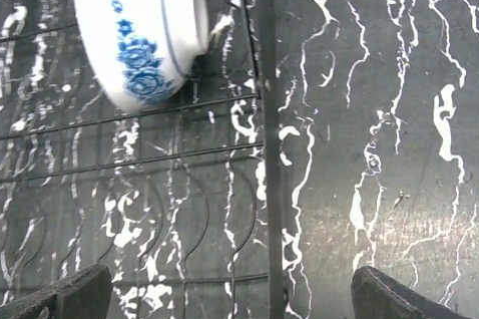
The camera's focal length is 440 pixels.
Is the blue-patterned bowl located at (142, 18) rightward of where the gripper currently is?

nope

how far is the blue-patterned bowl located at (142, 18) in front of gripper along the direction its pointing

0.164 m

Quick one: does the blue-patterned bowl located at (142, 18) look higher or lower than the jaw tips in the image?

higher

